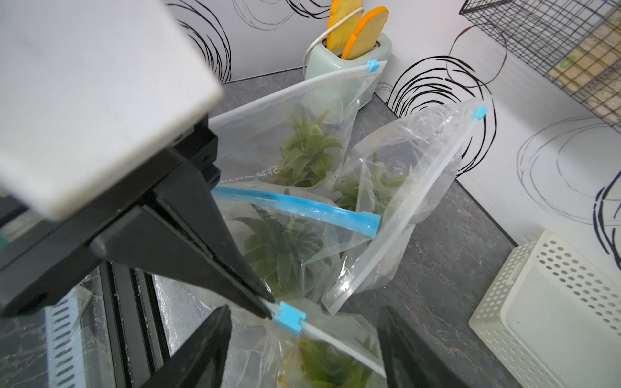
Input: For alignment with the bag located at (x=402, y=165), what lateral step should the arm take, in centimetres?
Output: 9.8 cm right
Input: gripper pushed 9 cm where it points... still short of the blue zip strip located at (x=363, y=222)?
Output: no
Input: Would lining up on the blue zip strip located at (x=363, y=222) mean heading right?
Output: yes
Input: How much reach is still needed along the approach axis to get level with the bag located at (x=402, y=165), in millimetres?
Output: 147 mm
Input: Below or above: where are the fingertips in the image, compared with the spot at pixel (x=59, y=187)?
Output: below
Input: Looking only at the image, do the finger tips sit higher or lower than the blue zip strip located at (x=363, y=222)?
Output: lower
